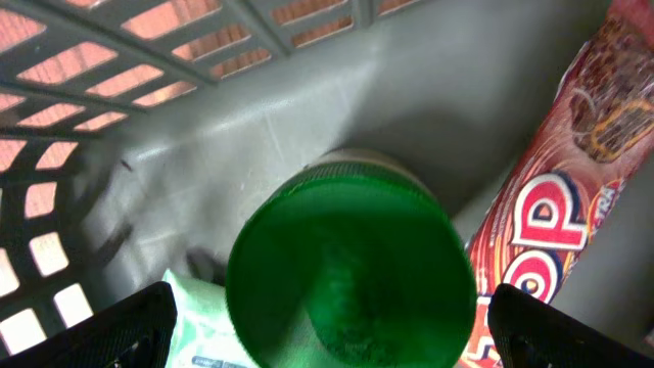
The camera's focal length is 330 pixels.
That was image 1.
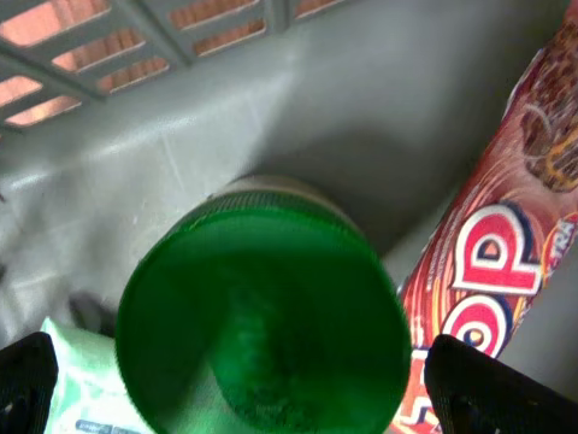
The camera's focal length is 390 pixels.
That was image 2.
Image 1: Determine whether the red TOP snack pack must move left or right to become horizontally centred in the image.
Left.
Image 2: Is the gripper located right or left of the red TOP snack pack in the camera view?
Left.
